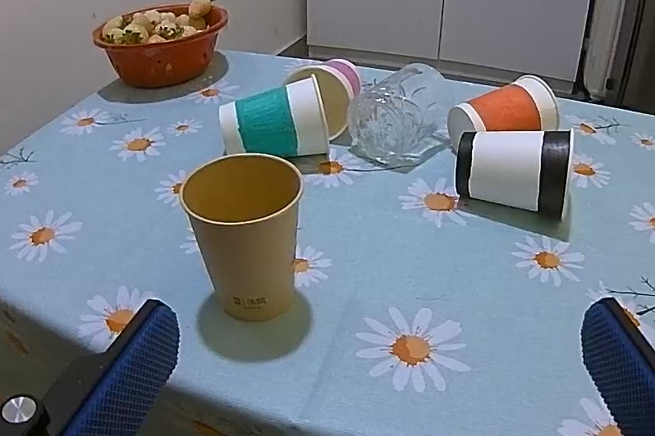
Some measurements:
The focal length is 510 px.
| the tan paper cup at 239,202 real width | 0.056 metres |
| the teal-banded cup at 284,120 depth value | 0.424 metres |
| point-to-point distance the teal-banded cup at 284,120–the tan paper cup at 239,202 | 0.135 metres |
